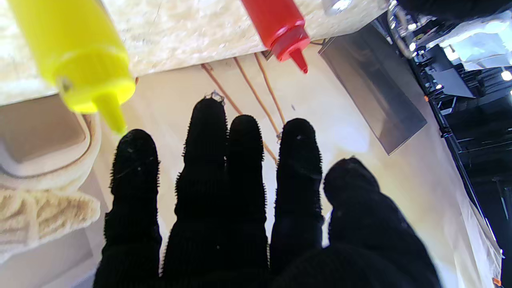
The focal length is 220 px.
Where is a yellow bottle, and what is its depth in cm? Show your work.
Location: (76, 52)
Edge pixels: (42, 77), (122, 40)
Size in the image = √((122 − 42)² + (77 − 40)²) = 88 px
Actual size ≈ 4.5 cm
Distance = focal length × actual size / size in the image = 220 × 4.5 / 88 = 11.2 cm
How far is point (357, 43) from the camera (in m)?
0.84
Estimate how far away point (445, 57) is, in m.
1.04
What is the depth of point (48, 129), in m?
0.30
